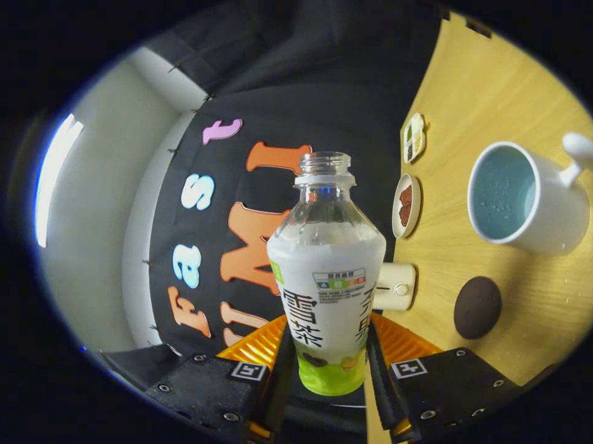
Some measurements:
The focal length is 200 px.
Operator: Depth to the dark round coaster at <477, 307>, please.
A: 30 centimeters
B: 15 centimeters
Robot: B: 15 centimeters
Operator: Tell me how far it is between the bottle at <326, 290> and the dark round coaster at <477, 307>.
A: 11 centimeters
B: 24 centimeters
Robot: B: 24 centimeters
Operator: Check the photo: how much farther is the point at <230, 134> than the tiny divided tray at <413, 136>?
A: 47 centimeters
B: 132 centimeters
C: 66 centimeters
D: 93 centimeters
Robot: A: 47 centimeters
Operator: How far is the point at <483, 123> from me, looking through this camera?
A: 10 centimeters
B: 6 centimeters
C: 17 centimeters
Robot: C: 17 centimeters
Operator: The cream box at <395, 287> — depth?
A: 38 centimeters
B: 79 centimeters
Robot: A: 38 centimeters
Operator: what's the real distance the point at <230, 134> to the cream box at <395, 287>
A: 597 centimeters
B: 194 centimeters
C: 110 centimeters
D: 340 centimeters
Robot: C: 110 centimeters
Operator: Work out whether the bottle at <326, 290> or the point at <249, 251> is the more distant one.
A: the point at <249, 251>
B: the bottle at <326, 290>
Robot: A: the point at <249, 251>
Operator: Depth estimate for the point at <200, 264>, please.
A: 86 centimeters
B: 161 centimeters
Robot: A: 86 centimeters
